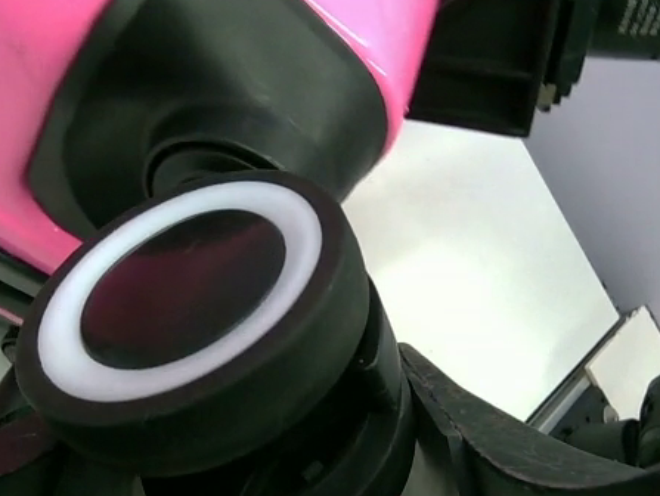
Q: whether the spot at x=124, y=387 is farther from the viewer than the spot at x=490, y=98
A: no
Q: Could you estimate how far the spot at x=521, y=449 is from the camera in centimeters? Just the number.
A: 8.1
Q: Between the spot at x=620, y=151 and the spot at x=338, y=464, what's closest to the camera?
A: spot at x=338, y=464
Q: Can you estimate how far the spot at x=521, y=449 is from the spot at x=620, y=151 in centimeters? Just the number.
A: 68.3
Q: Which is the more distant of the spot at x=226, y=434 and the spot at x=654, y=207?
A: spot at x=654, y=207
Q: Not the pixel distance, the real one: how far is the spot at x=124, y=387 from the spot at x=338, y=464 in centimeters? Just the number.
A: 4.1
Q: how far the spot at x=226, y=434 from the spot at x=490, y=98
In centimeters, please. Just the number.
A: 20.6
